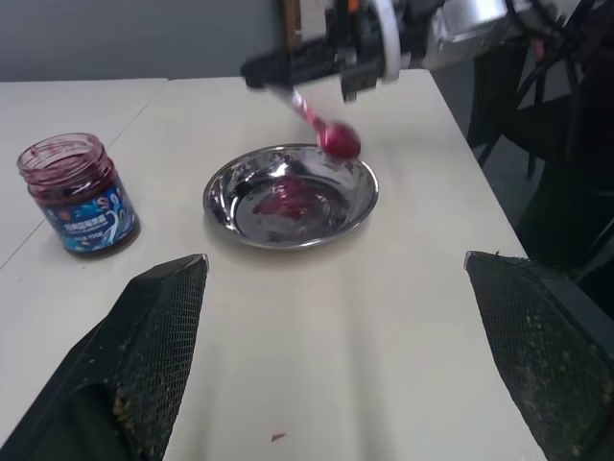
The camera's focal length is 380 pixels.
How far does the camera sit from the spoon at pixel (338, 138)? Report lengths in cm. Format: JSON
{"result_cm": 25.7}

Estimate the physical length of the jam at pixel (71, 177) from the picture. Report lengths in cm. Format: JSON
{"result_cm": 9.1}

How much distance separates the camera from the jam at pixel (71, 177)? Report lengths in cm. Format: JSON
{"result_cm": 24.7}

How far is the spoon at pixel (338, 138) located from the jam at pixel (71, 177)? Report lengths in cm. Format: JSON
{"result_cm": 17.8}

